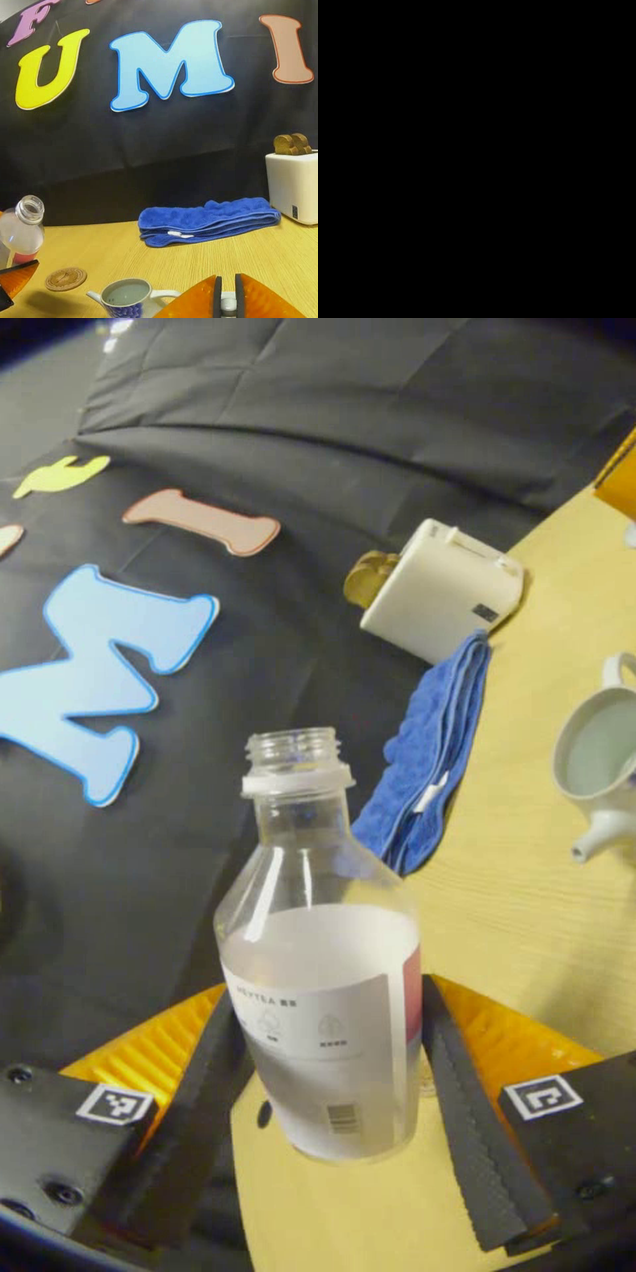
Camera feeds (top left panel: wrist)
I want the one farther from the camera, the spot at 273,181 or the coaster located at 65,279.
The spot at 273,181, I'd say.
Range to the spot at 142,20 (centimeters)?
Depth: 67.3 centimeters.
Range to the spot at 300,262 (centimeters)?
Roughly 25.4 centimeters from the viewpoint.
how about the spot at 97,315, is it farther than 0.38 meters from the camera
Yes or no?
No
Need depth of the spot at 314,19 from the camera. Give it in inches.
22.0 inches or so.
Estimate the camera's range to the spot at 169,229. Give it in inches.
The depth is 19.6 inches.
